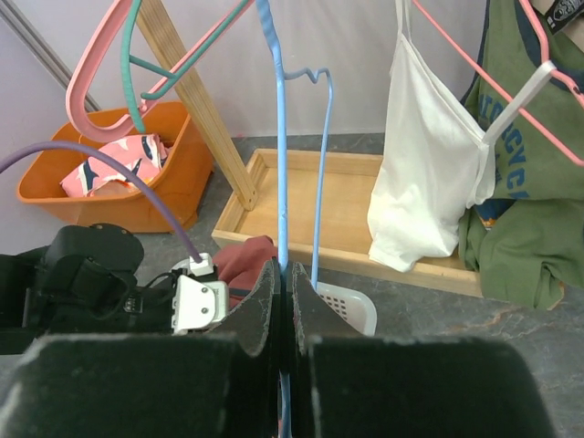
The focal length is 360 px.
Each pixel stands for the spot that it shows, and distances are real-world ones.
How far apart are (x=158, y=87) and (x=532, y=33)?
37.9 centimetres

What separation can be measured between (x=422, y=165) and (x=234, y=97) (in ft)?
1.628

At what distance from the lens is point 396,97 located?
1.672 feet

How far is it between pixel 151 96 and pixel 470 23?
535 mm

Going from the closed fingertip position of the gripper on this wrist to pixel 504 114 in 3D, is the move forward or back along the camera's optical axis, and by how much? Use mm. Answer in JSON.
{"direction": "forward", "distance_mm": 154}

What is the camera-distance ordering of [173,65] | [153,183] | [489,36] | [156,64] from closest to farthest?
[489,36], [173,65], [153,183], [156,64]

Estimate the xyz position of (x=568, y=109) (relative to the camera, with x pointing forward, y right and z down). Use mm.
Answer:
(290, 228, -91)

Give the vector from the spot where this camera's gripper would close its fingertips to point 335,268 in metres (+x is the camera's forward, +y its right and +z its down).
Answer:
(0.482, 0.081, 0.066)

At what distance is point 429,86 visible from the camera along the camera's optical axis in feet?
1.413

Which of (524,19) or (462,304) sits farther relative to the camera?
(462,304)

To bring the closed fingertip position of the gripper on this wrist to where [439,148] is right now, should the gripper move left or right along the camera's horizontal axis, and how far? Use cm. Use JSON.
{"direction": "right", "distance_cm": 18.8}

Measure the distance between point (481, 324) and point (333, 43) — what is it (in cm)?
55.3

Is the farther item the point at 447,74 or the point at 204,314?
the point at 447,74

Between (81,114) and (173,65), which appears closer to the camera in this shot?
(81,114)

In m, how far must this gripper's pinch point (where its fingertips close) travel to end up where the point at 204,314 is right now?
0.219

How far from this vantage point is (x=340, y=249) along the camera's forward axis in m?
0.652

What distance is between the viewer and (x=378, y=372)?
0.107 ft

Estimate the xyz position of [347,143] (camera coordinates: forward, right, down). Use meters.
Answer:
(0.814, 0.129, -0.173)

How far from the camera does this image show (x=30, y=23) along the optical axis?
808mm

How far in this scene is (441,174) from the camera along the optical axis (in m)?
0.489

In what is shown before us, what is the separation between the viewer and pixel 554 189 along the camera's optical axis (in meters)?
0.320

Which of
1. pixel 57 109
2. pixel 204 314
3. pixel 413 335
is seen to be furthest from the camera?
pixel 57 109

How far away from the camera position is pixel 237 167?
27.13 inches

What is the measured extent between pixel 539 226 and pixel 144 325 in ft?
1.437

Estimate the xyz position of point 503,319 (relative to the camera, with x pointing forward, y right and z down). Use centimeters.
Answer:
(52.1, 31.4, 14.8)

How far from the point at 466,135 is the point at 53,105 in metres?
0.967

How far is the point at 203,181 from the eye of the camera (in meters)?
0.814
